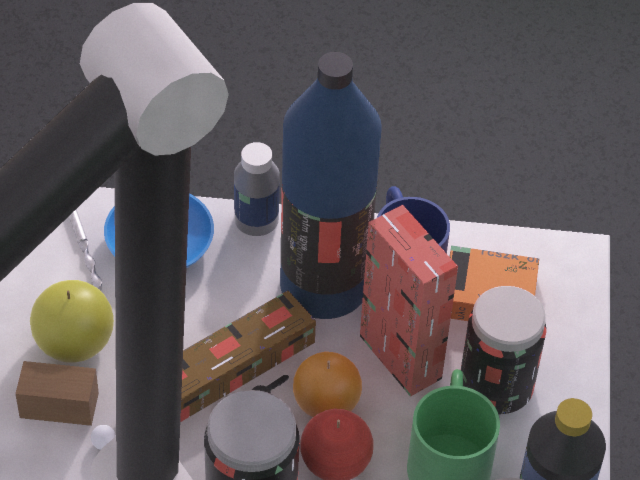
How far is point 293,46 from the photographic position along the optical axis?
113.19 inches

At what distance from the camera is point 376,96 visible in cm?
281.4

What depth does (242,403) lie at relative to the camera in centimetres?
158.1

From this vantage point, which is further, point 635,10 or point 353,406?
point 635,10

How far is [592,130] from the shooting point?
9.130ft

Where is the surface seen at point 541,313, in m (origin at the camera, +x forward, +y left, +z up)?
(1.659, -0.200, -0.066)

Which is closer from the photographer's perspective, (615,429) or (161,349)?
(161,349)

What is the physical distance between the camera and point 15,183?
3.702 ft

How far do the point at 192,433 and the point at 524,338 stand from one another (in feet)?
1.055

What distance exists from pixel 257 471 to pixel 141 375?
22.5cm

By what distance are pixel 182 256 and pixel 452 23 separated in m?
1.701

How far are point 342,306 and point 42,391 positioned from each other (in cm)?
30.3

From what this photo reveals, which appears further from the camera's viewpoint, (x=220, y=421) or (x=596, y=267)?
(x=596, y=267)

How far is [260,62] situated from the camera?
285.1cm

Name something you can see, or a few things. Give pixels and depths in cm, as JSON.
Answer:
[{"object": "bottle", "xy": [256, 191], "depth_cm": 180.0}]

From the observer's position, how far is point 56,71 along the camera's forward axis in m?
2.827

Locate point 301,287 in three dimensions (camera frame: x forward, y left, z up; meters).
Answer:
(1.763, 0.018, -0.046)

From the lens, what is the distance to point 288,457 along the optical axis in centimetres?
156.8
